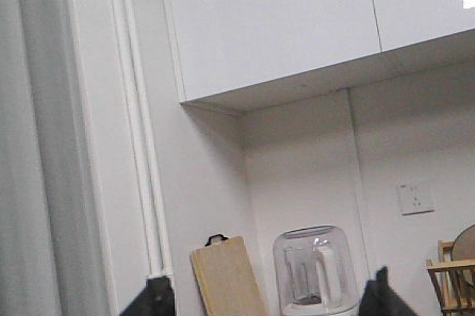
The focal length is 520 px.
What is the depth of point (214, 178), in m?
1.335
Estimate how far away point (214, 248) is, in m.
1.246
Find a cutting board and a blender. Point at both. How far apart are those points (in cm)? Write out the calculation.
Cutting board: at (236, 304), depth ≈ 124.6 cm
Blender: at (315, 288), depth ≈ 128.0 cm
Difference across the image ≈ 19.3 cm
Depth difference = 128.0 − 124.6 = 3.4 cm
Total distance = √(difference across the image² + depth difference²) = √(19.3² + 3.4²) = 19.6 cm
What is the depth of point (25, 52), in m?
0.834
